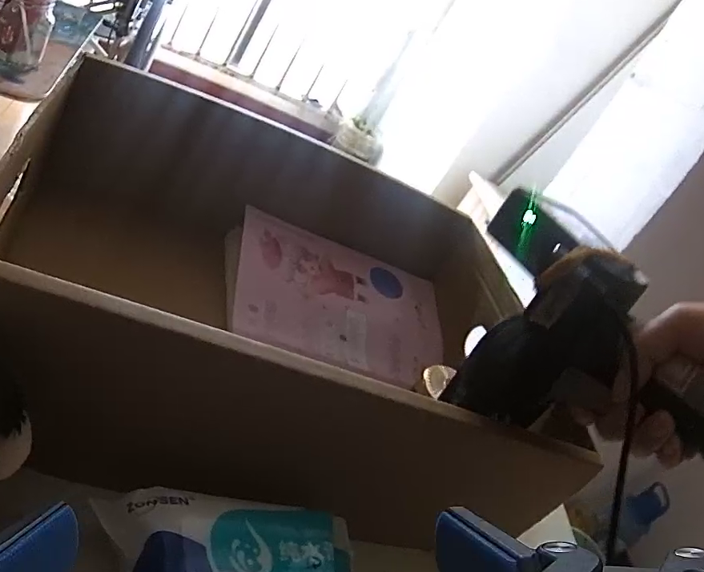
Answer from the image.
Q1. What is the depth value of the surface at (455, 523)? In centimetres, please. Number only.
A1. 12

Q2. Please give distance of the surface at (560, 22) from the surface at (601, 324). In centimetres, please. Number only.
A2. 131

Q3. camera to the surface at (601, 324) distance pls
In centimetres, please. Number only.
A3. 32

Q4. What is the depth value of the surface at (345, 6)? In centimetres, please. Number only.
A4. 177

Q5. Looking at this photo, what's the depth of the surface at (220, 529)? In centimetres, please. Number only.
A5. 23

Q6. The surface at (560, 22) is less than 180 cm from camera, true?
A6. Yes.

